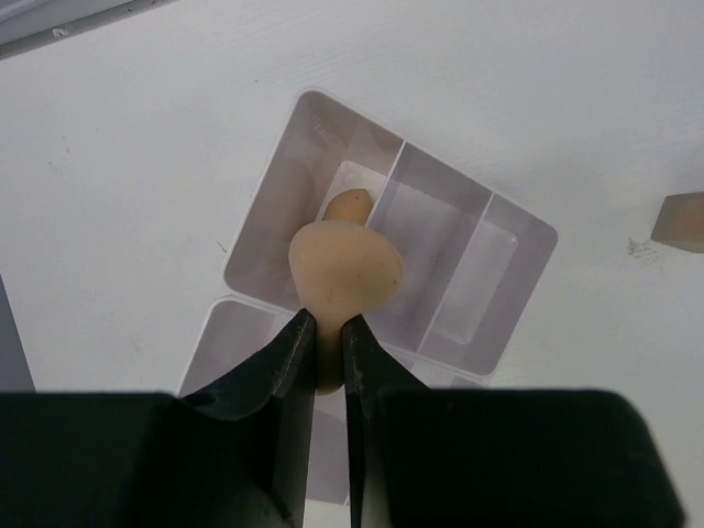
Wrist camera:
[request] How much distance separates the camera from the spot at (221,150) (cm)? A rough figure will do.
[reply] It's 32 centimetres away.
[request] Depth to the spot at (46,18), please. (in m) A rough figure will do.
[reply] 0.34 metres from the camera.
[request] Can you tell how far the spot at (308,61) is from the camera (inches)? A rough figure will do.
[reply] It's 12 inches away.
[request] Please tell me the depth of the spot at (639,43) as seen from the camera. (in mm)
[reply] Roughly 284 millimetres from the viewpoint.
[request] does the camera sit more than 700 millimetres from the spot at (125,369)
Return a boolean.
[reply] false
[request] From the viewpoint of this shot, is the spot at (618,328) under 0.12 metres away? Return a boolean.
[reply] false
